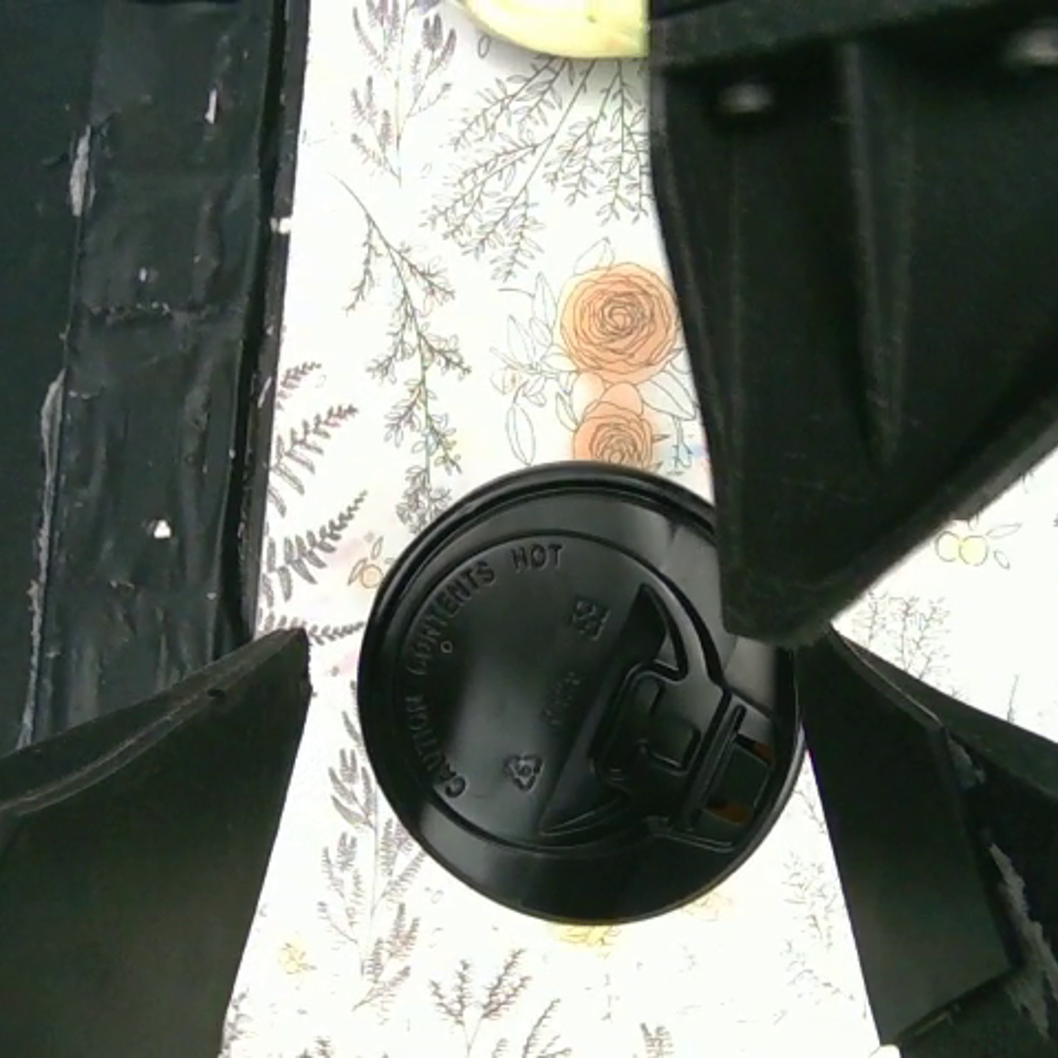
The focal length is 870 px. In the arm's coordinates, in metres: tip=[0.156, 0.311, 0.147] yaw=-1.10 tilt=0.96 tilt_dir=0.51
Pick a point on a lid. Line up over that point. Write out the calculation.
Lid: pixel (587, 750)
Where the gripper would land: (556, 648)
Error right in the picture ≈ 0.005 m
Error up in the picture ≈ -0.018 m
Picture right, in the arm's axes = (cos(yaw), sin(yaw)) = (cos(-1.10), sin(-1.10)) = (0.454, -0.891)
Picture up, in the arm's axes = (-sin(yaw), cos(yaw)) = (0.891, 0.454)
Move = error right × picture right + error up × picture up = 0.005 × (0.454, -0.891) + (-0.018) × (0.891, 0.454) = (-0.014, -0.013) m
New position = tip + move = (0.156, 0.311) + (-0.014, -0.013) = (0.142, 0.298) m
Length of the move = √((-0.014)² + (-0.013)²) = 0.019 m
Lined up before the move (within 0.02 m)? 0.019 < 0.02, so yes
